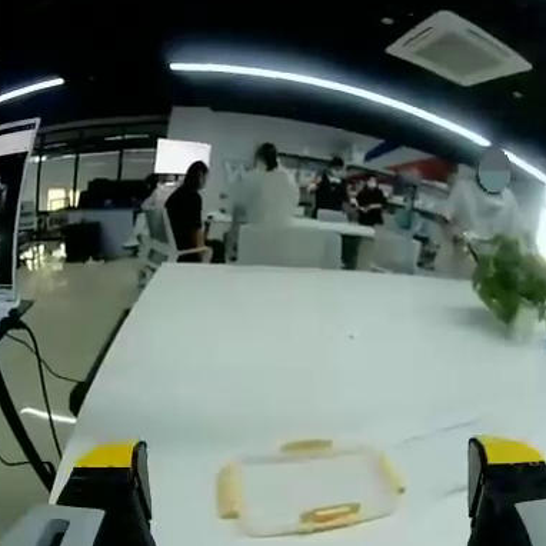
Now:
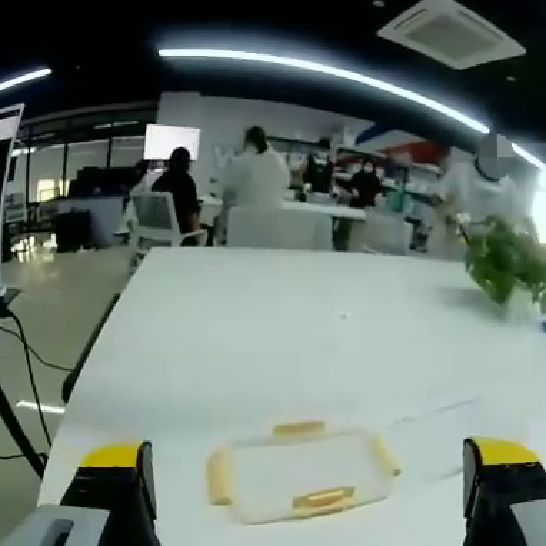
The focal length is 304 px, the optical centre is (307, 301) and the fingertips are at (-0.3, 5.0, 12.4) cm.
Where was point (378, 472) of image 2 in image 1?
[383, 489]
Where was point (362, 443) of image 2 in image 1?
[368, 461]
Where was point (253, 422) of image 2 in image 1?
[260, 438]
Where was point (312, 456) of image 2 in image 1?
[319, 474]
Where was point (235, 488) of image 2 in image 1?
[244, 503]
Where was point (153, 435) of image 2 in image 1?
[161, 447]
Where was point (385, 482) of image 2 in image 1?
[390, 499]
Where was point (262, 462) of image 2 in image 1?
[270, 478]
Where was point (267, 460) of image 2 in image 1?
[276, 477]
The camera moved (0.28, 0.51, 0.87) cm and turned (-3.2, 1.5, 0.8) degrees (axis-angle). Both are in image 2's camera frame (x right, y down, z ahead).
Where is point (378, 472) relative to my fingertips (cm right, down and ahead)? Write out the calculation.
In image 1: (383, 489)
Lens distortion: too large to triangulate
Estimated depth ≈ 29.4 cm
Right of the camera ≈ 7.8 cm
Down from the camera ≈ 19.0 cm
From the fingertips = (right, down, depth) - fingertips = (7.8, 19.0, 29.4) - (-0.3, 5.0, 12.4) = (8.1, 14.0, 17.0) cm
If I closed now, would that point be between the fingertips? no
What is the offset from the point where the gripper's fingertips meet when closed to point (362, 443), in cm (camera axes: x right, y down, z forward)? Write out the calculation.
In image 1: (368, 461)
Lens distortion: too large to triangulate
Estimated depth ≈ 33.5 cm
Right of the camera ≈ 6.6 cm
Down from the camera ≈ 17.2 cm
From the fingertips = (right, down, depth) - fingertips = (6.6, 17.2, 33.5) - (-0.3, 5.0, 12.4) = (6.9, 12.2, 21.1) cm
If I closed now, would that point be between the fingertips? no
